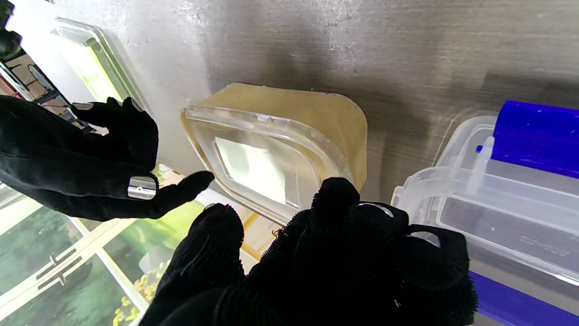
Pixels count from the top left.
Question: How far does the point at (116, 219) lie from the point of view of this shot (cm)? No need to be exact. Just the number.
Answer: 50

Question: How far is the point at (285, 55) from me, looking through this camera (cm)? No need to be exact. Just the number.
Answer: 18

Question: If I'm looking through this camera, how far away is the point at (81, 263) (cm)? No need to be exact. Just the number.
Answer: 42

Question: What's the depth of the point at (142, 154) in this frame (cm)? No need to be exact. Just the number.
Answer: 20

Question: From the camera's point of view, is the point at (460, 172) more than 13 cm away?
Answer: nope

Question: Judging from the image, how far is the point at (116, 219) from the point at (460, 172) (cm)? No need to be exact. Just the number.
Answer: 58

